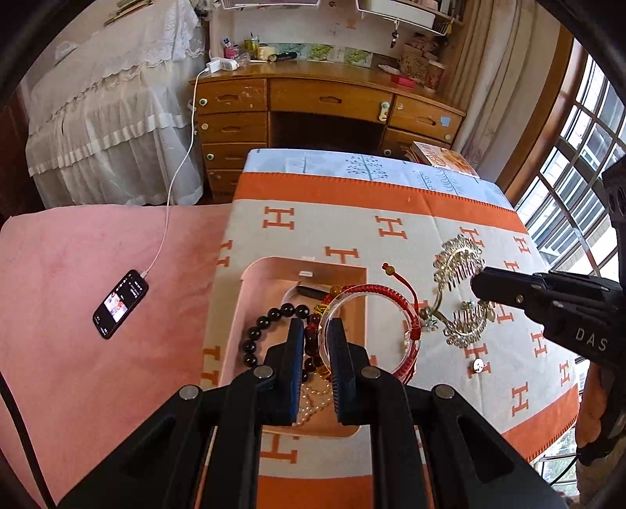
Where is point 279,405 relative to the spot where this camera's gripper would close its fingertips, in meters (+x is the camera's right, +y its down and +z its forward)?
(-0.010, 0.011, -0.061)

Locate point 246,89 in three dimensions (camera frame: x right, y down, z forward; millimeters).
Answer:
(-259, -699, 740)

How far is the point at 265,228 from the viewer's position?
34.1cm

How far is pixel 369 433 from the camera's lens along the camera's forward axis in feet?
0.670

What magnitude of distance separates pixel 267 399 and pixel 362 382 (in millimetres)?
33

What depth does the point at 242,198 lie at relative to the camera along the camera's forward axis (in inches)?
14.63

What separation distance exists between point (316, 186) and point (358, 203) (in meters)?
0.078

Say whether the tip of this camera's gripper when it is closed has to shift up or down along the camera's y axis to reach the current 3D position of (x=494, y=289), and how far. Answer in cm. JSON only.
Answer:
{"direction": "up", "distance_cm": 1.9}

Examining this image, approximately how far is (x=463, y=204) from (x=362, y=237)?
0.891 ft

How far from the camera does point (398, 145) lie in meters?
0.920

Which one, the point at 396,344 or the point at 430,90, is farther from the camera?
the point at 430,90

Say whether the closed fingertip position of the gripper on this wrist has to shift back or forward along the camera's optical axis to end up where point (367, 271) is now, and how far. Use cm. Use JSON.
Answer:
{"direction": "forward", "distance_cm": 12.4}

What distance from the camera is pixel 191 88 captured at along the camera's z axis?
71.2cm

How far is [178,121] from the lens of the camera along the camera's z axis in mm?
833

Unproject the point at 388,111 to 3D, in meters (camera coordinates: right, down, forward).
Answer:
(0.312, -0.630, 0.802)

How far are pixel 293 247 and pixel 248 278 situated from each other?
0.095 m

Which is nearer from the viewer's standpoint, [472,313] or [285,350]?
[285,350]

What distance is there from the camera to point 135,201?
1.063 metres

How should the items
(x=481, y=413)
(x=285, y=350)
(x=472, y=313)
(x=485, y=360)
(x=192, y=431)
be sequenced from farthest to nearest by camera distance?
(x=485, y=360)
(x=481, y=413)
(x=472, y=313)
(x=285, y=350)
(x=192, y=431)

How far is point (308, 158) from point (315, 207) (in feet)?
0.492

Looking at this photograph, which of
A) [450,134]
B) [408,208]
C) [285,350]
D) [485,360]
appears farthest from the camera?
[450,134]

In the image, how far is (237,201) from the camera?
36.7cm

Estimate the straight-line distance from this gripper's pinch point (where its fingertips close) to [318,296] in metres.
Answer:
0.146

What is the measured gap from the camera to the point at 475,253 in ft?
0.461

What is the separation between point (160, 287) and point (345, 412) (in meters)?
0.468

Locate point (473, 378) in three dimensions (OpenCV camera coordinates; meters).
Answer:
(0.210, 0.146, 0.237)

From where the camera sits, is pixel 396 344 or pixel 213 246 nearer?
pixel 396 344
